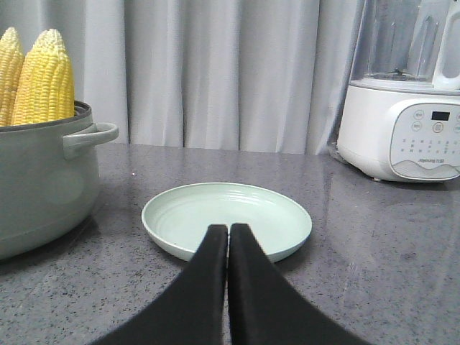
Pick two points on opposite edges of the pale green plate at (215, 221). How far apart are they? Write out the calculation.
Actual span: about 19.1 cm
Edge pixels: (141, 220), (312, 224)
Span in pixels = sqrt((312 - 141)^2 + (224 - 220)^2) = 171 px
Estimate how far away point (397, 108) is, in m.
0.593
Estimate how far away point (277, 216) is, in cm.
45.4
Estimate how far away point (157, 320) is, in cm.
6.6
